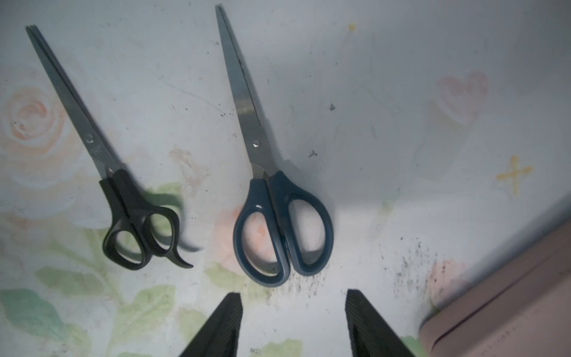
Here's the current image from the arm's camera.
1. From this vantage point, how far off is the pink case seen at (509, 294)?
5.6 inches.
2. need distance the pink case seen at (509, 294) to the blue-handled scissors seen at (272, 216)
7.0 inches.
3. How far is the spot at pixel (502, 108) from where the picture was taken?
5.5 inches.
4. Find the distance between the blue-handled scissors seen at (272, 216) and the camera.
5.3 inches.
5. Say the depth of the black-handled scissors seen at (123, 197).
5.2 inches.
